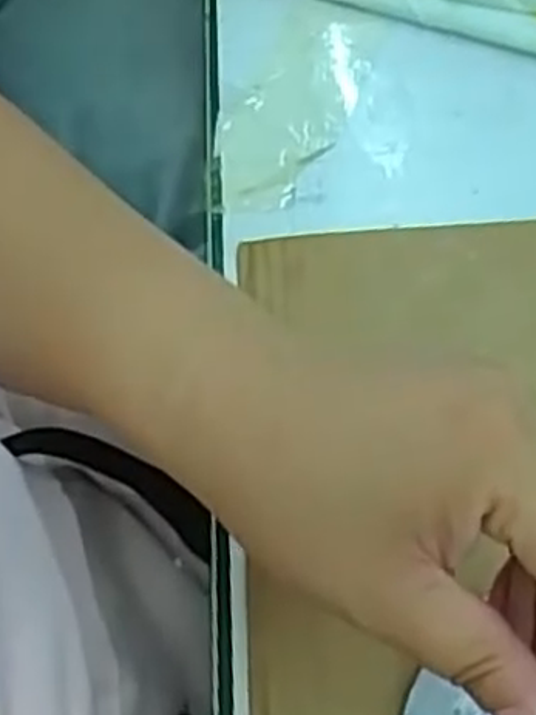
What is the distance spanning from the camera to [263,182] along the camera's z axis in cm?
40.6

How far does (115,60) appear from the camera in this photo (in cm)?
60.5

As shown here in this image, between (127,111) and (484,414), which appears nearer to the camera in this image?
(484,414)

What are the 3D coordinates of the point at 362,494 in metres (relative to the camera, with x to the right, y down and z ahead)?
(0.022, 0.031, 0.239)

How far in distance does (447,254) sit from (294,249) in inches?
2.28

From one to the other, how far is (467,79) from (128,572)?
0.237 meters

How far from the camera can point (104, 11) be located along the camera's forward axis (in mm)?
615

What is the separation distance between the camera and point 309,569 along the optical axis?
0.249 metres

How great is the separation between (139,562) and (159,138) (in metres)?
0.258

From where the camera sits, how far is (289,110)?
0.419 metres

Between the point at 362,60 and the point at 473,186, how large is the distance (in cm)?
7.2

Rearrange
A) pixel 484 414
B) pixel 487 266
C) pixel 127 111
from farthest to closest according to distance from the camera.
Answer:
pixel 127 111 > pixel 487 266 > pixel 484 414

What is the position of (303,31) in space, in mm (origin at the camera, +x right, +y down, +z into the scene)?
(15, -136, 427)

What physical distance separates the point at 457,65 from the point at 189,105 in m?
0.215

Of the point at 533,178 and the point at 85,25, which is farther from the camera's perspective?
the point at 85,25

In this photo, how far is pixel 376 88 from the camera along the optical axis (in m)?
0.417

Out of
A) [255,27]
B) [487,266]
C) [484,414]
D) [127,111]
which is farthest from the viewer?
[127,111]

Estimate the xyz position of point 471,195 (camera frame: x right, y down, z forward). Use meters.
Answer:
(0.079, -0.063, 0.396)

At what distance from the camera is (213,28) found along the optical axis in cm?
43.0

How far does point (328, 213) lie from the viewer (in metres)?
0.399

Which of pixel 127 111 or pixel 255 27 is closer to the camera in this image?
pixel 255 27

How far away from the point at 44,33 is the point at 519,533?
48.0cm

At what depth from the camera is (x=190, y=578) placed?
45.4 centimetres
